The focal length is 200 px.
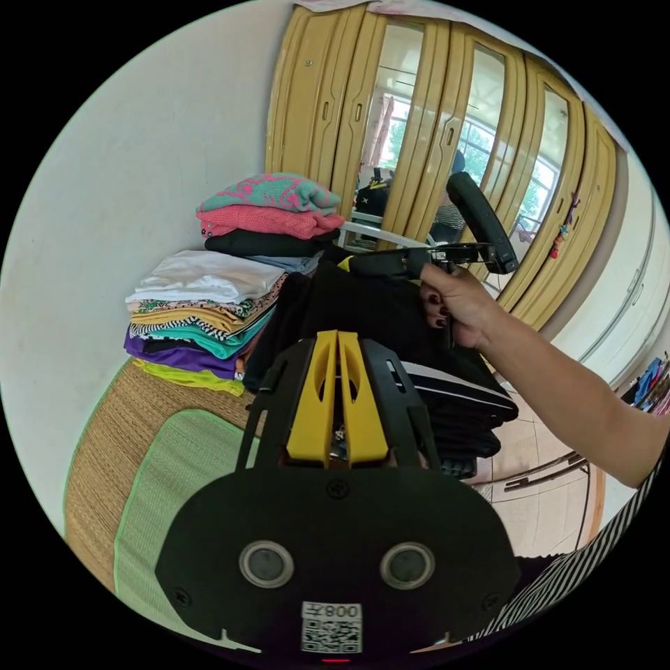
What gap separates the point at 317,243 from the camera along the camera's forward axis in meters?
0.542

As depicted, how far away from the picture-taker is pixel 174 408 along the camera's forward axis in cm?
35.4

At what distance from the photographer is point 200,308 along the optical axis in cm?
30.9

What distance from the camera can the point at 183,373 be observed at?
0.387 m

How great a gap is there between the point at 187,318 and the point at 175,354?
10.4 cm

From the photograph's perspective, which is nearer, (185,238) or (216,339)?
(216,339)

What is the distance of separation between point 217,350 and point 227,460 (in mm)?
226

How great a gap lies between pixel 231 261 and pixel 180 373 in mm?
336

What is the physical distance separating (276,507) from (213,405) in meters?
0.456

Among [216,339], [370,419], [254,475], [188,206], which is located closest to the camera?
[254,475]

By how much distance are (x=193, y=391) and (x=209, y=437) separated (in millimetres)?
127

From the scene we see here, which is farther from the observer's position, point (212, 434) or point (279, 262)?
point (279, 262)

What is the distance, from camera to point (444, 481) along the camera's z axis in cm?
4.7

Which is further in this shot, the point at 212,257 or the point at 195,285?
the point at 212,257

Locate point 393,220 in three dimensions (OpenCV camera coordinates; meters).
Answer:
(0.223, -0.488, 0.695)

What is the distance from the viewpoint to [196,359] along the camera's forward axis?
1.136ft

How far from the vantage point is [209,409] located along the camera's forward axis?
0.383 m

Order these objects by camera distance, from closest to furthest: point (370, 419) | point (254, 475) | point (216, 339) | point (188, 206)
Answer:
point (254, 475) → point (370, 419) → point (216, 339) → point (188, 206)

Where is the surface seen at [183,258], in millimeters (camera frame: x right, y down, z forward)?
(-465, -248, 449)

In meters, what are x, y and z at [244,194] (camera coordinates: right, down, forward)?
(-0.258, -0.404, 0.415)

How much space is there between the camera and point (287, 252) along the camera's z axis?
530mm

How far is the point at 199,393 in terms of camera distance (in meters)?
0.400

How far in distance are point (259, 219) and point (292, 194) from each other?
0.411ft
